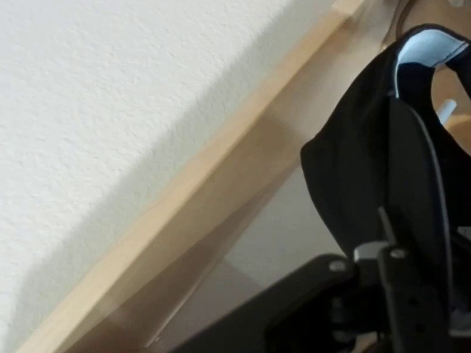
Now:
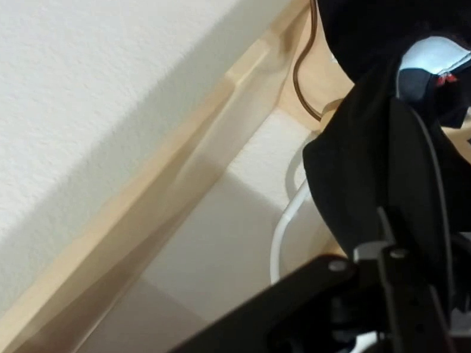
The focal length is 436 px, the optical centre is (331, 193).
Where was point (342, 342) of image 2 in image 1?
on the gripper
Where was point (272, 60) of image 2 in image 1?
[378, 2]
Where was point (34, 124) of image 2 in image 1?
[120, 95]
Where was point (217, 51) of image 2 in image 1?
[307, 13]
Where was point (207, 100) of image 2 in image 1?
[301, 44]
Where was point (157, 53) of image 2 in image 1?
[244, 17]
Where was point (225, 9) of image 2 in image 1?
out of view
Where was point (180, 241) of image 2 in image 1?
[265, 222]
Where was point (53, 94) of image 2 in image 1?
[139, 63]
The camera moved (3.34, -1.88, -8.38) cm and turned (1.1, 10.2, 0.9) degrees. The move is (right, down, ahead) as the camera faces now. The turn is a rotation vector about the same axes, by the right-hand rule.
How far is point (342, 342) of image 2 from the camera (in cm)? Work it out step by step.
Match in image 1: it moves with the camera, so can't triangulate
Depth: about 12.3 cm
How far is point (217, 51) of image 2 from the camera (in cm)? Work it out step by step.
Match in image 1: (307, 13)
Lens distortion: small
Corrected for the turn = (307, 13) rotated by (-1.1, -10.2, -0.9) degrees = (225, 19)
Disparity in y = 19 - 51 = -32 px
Pixels from centre = 19 - 193 = -174 px
Depth = (focal length * move down - pixels from centre * move ahead) / disparity = (436 * (-1.88) - (-174) * (-8.38)) / (-32) = (-819.68 - 1458.12) / (-32) = -2277.8 / (-32) = 71.2 cm
